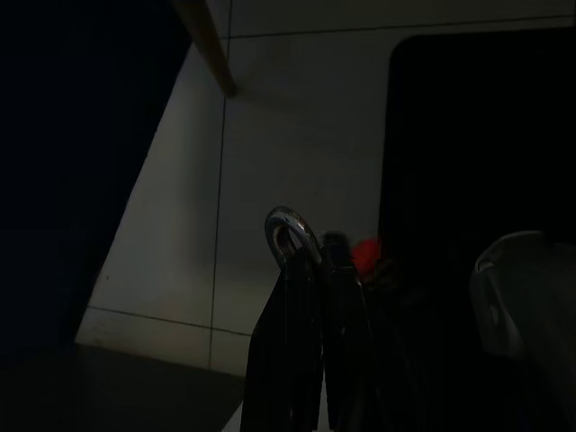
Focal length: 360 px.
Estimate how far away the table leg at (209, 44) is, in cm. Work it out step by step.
True size ≈ 3.7 cm
Opposite edges: (198, 51), (220, 38)
Apparent size = √((220 - 198)² + (51 - 38)²) = 26 px
Distance from the camera = focal length × true size / apparent size = 360 × 3.7 / 26 = 51.2 cm
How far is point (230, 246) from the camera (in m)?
0.67
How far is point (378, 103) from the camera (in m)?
0.61
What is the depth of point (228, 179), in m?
0.67
